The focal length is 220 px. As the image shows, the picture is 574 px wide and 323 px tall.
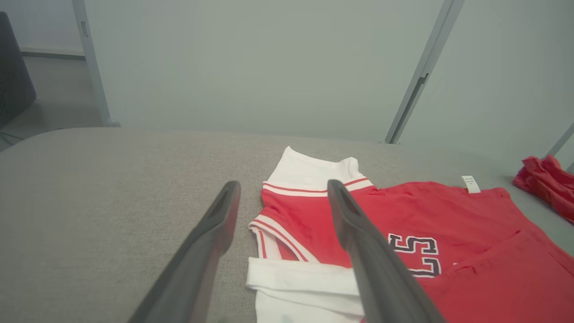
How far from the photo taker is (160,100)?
651 mm

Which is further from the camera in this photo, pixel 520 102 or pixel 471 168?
pixel 520 102

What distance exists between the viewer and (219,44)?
590mm

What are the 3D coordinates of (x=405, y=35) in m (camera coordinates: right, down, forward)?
(0.357, -0.411, 0.647)

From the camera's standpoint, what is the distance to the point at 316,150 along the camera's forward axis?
16.23 inches

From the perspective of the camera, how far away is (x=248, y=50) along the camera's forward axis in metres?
0.611

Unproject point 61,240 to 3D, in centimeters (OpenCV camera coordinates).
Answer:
(-20.5, 6.2, 19.0)

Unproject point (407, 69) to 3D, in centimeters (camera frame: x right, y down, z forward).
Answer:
(39.6, -33.5, 71.0)

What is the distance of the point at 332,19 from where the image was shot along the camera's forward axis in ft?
1.957

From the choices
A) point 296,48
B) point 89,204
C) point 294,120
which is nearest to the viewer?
point 89,204

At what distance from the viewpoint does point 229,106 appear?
69.4 centimetres

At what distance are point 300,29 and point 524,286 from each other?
0.677m

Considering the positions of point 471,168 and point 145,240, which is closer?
point 145,240

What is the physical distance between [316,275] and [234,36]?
62.7 cm

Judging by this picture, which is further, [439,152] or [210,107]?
[210,107]

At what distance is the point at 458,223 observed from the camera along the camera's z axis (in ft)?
0.934

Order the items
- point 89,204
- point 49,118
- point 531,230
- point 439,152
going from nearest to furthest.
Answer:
point 89,204
point 531,230
point 439,152
point 49,118

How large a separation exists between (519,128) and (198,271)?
138.0cm

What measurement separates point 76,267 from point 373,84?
804 millimetres

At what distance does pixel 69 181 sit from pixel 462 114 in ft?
3.731

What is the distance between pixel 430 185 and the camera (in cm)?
31.8

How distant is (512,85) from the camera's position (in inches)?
31.27
